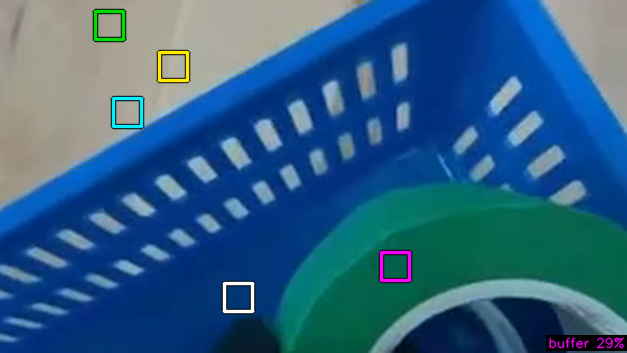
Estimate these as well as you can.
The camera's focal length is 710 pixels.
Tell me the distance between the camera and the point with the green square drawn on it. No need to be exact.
24 cm, roughly.
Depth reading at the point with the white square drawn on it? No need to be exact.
Roughly 19 cm from the viewpoint.
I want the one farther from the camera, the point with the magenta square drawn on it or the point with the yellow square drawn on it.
The point with the yellow square drawn on it, I'd say.
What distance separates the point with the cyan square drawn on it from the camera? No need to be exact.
Close to 23 cm.
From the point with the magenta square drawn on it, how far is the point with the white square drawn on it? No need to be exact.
Roughly 11 cm.
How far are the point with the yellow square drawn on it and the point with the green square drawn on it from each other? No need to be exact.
The distance is about 3 cm.
